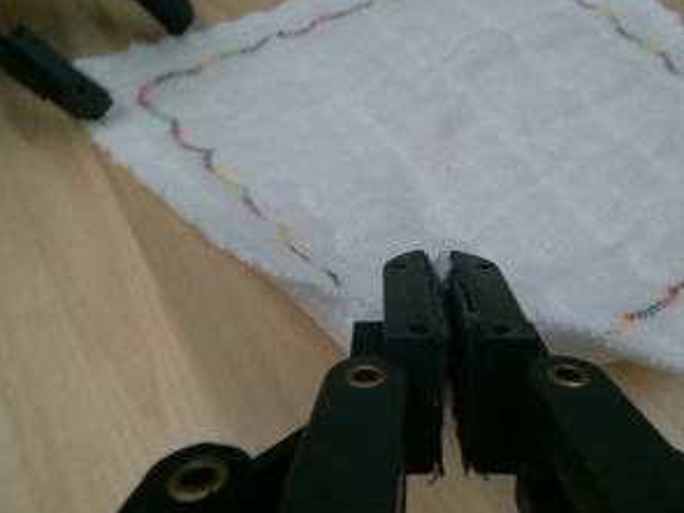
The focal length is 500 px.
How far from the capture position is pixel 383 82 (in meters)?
0.24

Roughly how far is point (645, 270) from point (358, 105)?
0.473 feet

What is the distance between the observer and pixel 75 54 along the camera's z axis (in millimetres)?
264

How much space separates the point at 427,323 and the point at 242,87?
19.9cm

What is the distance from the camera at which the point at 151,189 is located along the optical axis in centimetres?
21.7

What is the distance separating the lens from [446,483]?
15.3 centimetres

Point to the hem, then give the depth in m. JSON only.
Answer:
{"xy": [624, 326], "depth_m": 0.172}

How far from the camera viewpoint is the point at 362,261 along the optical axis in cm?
18.9

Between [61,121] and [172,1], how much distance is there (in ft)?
0.25

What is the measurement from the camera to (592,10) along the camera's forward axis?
10.62 inches

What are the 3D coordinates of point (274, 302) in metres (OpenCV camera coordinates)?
(-0.024, 0.017, 0.188)

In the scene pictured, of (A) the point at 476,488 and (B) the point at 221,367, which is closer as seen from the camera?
(A) the point at 476,488

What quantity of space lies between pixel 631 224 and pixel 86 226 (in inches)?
8.68

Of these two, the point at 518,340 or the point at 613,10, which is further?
the point at 613,10

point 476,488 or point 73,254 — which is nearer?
point 476,488

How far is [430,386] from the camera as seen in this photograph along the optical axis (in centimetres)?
7.8

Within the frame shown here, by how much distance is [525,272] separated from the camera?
7.35 inches

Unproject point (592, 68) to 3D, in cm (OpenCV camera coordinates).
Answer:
(12.8, -9.7, 24.6)
